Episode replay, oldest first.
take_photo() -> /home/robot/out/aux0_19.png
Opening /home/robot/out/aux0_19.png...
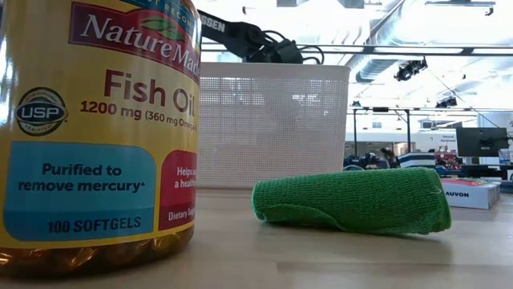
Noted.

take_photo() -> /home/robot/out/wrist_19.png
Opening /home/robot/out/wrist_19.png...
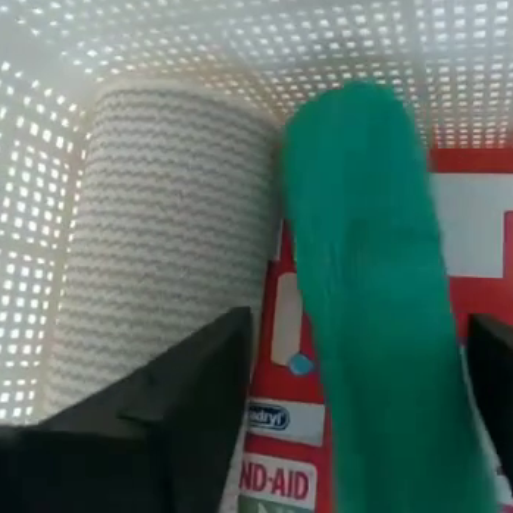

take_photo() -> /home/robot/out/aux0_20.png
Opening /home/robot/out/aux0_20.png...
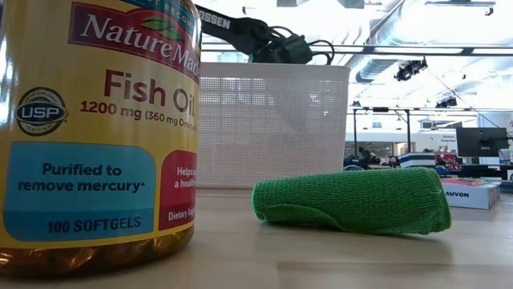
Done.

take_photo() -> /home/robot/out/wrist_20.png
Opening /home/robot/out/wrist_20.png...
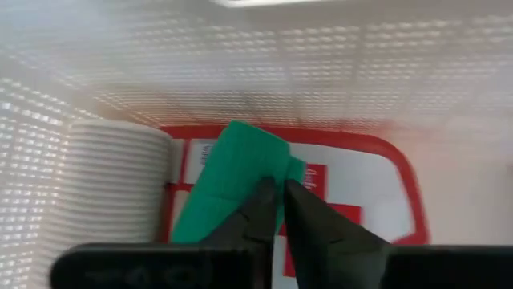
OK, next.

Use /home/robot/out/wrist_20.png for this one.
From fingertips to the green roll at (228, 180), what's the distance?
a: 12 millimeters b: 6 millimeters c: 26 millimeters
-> c
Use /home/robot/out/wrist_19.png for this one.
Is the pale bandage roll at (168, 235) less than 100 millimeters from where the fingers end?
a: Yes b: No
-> a
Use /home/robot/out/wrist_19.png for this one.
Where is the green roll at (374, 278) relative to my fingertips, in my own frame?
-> right 0 millimeters, up 17 millimeters and back 6 millimeters
